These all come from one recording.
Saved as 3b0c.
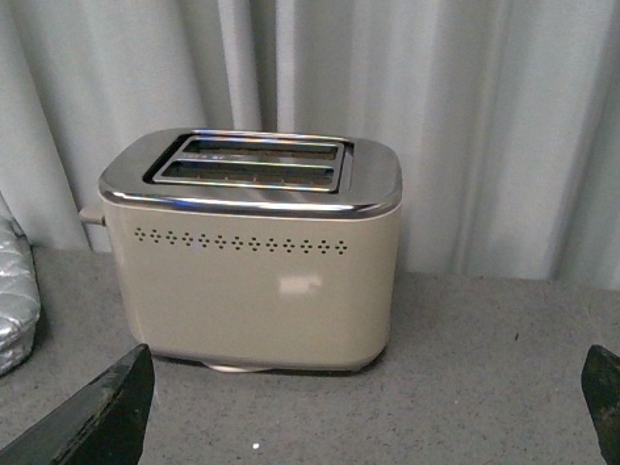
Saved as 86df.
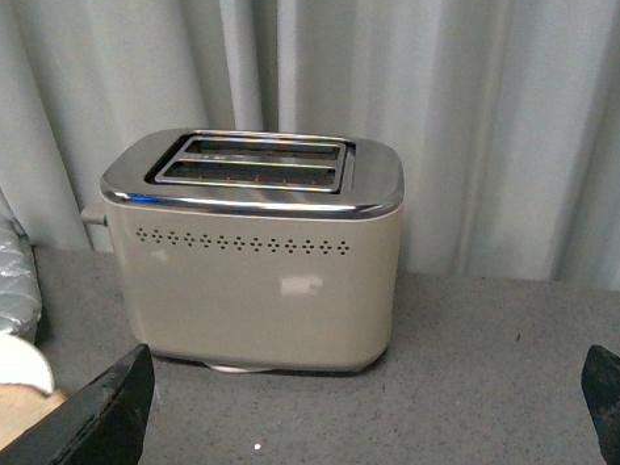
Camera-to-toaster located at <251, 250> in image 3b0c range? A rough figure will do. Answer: The camera is 41 cm from the toaster located at <251, 250> in image 3b0c.
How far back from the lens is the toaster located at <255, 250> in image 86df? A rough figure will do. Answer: Around 41 cm.
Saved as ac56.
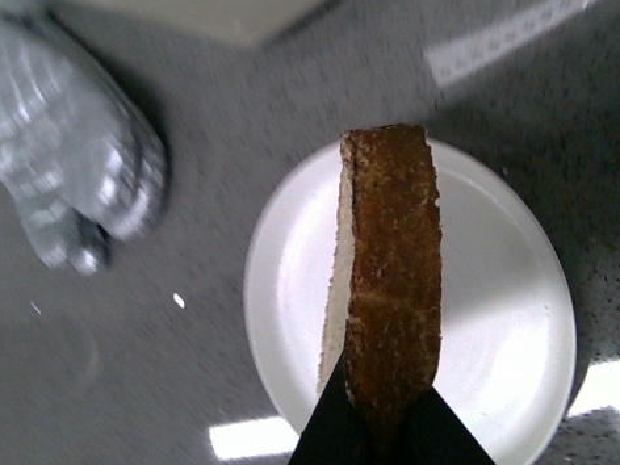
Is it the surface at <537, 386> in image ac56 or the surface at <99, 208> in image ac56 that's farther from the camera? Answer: The more distant is the surface at <99, 208> in image ac56.
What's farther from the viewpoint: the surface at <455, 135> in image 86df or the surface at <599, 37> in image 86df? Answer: the surface at <455, 135> in image 86df
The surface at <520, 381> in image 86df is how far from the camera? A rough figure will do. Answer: Roughly 47 cm from the viewpoint.
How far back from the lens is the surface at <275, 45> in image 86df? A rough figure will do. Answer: 56 cm.
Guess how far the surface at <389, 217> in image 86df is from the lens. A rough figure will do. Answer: About 40 cm from the camera.
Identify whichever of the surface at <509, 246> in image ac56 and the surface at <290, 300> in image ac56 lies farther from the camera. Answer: I'd go with the surface at <290, 300> in image ac56.
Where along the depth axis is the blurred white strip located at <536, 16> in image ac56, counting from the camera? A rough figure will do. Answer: 23 cm.
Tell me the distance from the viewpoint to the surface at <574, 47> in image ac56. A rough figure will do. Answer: Estimated at 22 cm.
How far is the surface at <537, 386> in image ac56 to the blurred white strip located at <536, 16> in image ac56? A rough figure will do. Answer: I'd say 16 cm.
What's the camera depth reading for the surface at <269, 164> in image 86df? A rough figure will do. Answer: It's about 45 cm away.
